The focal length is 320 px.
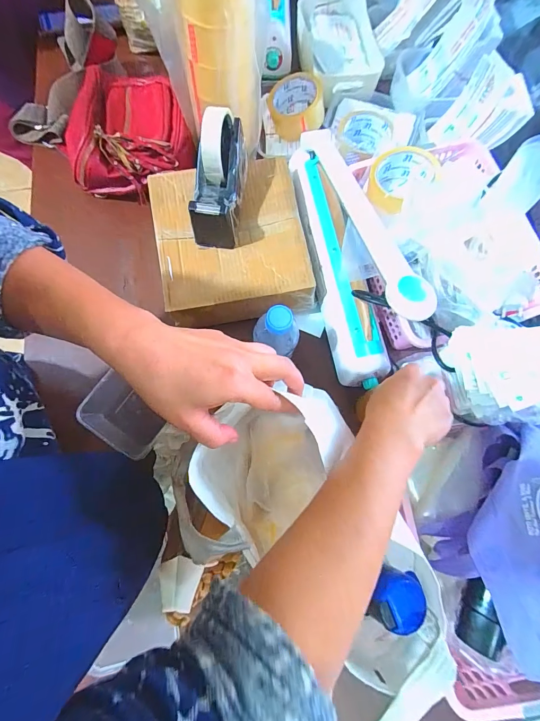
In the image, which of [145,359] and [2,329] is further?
[2,329]

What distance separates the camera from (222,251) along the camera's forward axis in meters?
0.490

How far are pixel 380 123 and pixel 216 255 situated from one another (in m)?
0.360

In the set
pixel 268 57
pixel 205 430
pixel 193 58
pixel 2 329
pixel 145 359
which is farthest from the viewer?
pixel 268 57

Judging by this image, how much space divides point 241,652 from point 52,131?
76.7 cm

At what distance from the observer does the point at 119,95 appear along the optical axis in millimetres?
548

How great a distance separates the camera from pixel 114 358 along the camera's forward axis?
21.6 centimetres

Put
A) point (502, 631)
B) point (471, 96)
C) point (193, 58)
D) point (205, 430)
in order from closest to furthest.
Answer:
1. point (205, 430)
2. point (502, 631)
3. point (193, 58)
4. point (471, 96)

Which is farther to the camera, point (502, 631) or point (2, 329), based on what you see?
point (502, 631)

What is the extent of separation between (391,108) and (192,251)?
18.87 inches

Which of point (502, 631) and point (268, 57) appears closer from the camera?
point (502, 631)

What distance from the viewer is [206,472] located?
30.0 centimetres

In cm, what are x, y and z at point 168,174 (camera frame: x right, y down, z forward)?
(-15.7, -28.8, 50.2)

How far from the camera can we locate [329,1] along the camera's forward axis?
64.4 cm

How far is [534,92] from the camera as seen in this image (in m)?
0.870

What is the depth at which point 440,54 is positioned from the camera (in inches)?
22.81

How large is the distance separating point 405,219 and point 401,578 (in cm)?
41.3

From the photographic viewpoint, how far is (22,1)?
0.784m

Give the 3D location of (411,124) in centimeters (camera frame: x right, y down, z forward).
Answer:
(26.9, -44.8, 61.4)

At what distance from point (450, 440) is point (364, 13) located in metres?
0.835

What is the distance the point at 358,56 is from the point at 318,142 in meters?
0.326

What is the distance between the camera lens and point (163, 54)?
46.8 centimetres

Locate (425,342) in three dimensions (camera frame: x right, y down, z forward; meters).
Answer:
(0.212, -0.025, 0.442)
